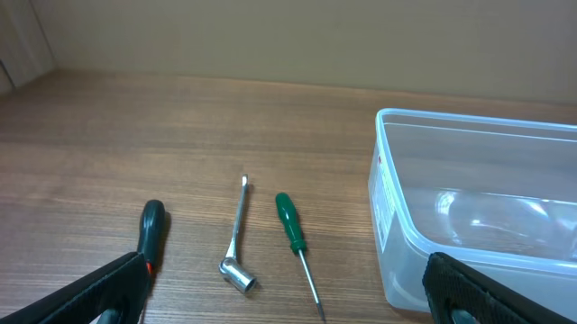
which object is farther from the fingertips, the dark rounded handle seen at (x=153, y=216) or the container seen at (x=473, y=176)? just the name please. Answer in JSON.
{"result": "container"}
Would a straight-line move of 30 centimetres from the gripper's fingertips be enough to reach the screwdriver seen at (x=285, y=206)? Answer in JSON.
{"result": true}
